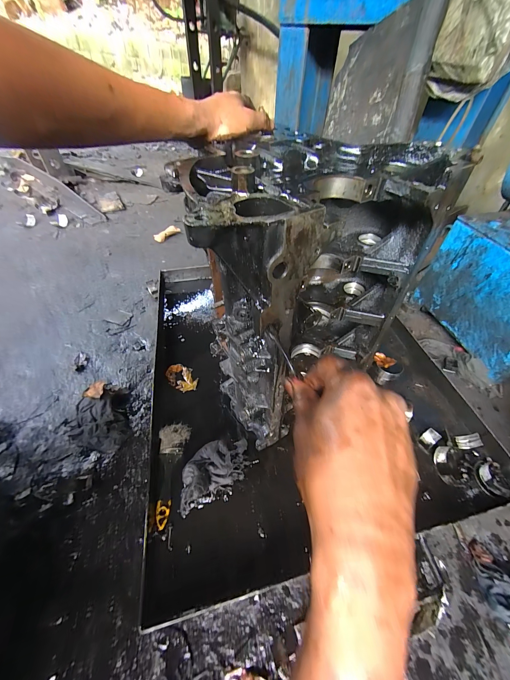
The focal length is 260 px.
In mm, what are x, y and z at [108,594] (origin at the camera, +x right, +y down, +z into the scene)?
(-217, 382, 407)

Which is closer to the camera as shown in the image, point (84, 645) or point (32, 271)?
point (84, 645)

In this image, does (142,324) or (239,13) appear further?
(239,13)

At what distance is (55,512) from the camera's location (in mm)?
471

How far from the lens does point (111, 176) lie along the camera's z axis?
158.4 centimetres

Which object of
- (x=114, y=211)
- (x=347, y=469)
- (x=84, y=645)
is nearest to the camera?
(x=347, y=469)

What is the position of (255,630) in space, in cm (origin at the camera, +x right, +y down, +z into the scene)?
(0.2, 41.9, 38.1)

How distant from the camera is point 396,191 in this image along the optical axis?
0.991 ft

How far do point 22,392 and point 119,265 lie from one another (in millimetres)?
539

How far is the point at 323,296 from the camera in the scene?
1.645ft

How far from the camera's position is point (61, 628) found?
38.4 centimetres

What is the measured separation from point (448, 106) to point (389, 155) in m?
0.70

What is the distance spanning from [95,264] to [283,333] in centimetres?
97.8

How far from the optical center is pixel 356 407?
15.0cm

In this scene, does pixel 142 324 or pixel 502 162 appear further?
pixel 502 162

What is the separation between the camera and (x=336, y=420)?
150mm

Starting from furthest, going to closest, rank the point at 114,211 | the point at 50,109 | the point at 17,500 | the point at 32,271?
the point at 114,211, the point at 32,271, the point at 17,500, the point at 50,109

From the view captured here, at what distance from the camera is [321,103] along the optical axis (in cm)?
140.0

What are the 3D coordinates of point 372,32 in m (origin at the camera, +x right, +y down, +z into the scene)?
(0.385, -0.996, 0.818)

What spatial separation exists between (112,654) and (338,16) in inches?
66.13

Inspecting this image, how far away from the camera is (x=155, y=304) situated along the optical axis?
0.86m

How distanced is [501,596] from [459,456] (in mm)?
218

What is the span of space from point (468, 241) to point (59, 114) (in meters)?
0.82
